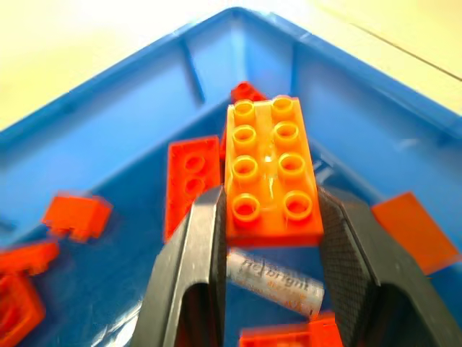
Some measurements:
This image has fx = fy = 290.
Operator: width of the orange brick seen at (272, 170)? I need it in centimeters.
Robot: 2.9 centimeters
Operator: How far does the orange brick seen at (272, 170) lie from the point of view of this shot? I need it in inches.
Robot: 3.8 inches
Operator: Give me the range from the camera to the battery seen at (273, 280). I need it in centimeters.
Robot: 12.6 centimeters
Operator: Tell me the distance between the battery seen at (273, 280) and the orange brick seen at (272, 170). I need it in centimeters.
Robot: 5.8 centimeters
